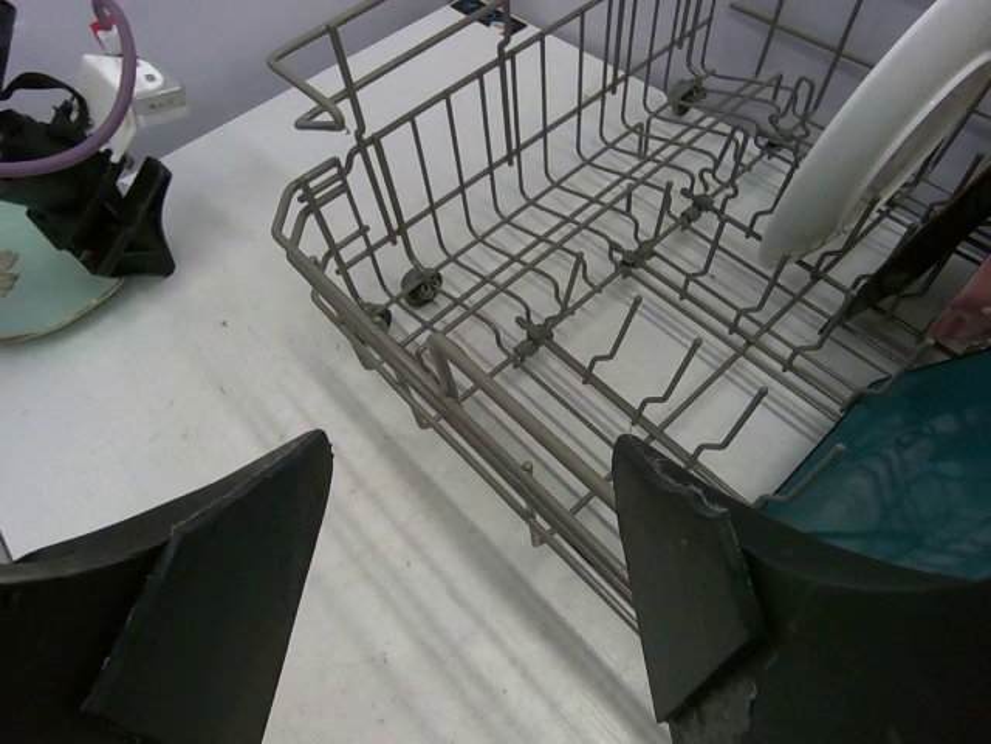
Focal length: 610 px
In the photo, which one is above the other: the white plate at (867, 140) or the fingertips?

the white plate at (867, 140)

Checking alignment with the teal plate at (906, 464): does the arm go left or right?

right

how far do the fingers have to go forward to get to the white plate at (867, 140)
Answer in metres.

0.213 metres

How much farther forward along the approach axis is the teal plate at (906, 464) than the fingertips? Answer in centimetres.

8.9 centimetres

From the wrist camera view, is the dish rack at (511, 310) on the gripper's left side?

no

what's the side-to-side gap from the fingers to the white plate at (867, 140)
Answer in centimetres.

right by 19.8 centimetres

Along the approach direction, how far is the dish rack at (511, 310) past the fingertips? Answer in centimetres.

26.7 centimetres

